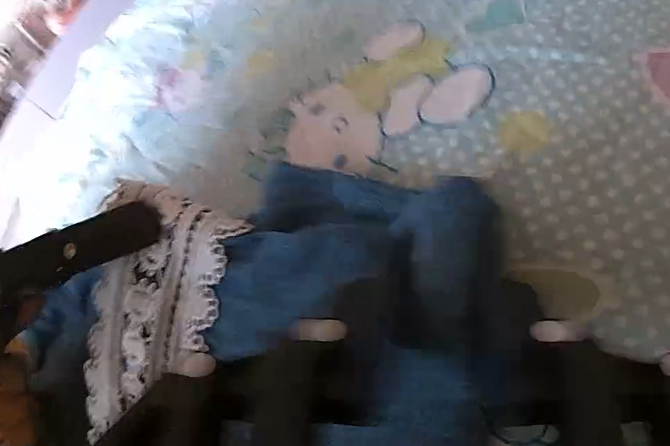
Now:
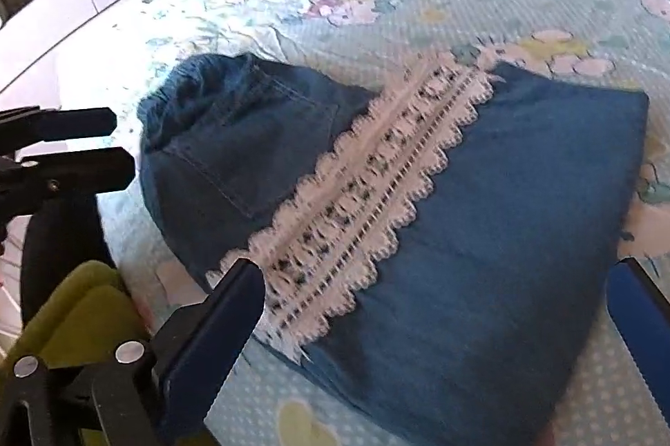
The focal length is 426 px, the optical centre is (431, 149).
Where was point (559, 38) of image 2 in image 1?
[403, 44]
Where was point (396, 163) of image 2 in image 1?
hidden
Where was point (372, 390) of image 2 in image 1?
out of view
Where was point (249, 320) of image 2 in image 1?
on the gripper
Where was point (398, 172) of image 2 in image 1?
hidden
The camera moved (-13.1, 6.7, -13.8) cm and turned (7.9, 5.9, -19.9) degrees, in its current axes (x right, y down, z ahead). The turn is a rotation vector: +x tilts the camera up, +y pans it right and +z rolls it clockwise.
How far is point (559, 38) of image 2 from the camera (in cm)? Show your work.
Match in image 1: (403, 44)
Lens distortion: too large to triangulate
Depth by eye ~ 34.7 cm
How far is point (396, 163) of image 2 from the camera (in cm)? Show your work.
Match in image 1: hidden, so can't triangulate
Depth by eye ~ 23.7 cm
